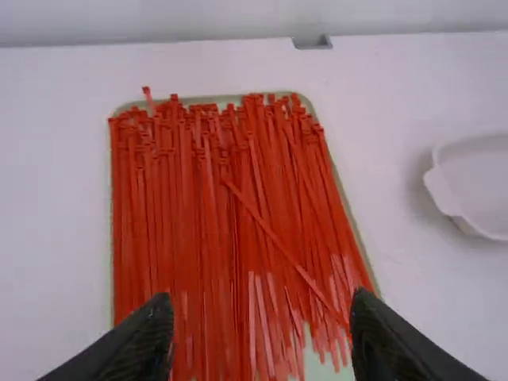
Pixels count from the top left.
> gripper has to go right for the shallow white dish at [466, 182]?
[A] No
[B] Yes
B
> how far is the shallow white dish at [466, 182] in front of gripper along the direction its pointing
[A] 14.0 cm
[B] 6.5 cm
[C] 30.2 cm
C
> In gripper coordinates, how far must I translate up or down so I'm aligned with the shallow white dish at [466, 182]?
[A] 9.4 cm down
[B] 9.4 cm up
A
